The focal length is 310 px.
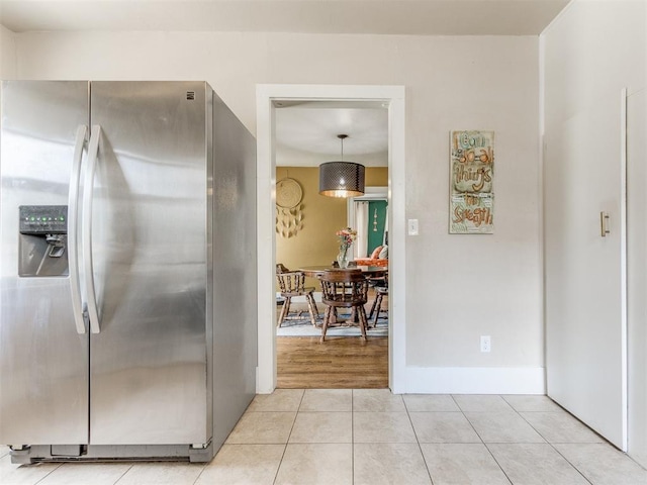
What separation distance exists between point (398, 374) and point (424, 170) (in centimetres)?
146

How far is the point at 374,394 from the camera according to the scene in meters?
2.18

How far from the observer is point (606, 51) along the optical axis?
1657 mm

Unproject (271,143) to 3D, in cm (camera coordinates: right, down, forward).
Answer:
(-38, -72, 224)

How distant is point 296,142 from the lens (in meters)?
4.55

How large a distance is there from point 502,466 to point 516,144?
1.97 m

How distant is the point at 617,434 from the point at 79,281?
2.69 metres

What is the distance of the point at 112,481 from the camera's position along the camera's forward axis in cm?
137

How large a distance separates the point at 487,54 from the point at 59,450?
343cm

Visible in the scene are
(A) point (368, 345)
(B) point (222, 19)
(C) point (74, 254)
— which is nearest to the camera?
(C) point (74, 254)

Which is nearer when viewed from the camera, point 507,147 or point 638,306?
point 638,306

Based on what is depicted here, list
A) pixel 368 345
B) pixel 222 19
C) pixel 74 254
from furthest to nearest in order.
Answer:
1. pixel 368 345
2. pixel 222 19
3. pixel 74 254

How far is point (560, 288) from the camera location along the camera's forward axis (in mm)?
1988

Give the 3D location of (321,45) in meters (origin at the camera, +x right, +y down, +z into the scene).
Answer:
(-0.01, -1.40, 2.19)

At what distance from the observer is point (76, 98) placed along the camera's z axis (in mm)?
1406

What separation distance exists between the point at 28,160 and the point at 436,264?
235 centimetres

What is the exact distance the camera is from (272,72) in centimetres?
220

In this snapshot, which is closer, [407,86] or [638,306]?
[638,306]

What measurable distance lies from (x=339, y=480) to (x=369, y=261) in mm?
3937

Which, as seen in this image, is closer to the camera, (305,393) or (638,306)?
(638,306)

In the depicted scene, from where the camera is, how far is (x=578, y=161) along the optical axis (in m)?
1.83

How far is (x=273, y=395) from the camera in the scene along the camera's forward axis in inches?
85.4

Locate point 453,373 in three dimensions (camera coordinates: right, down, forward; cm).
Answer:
(92, 92, 218)
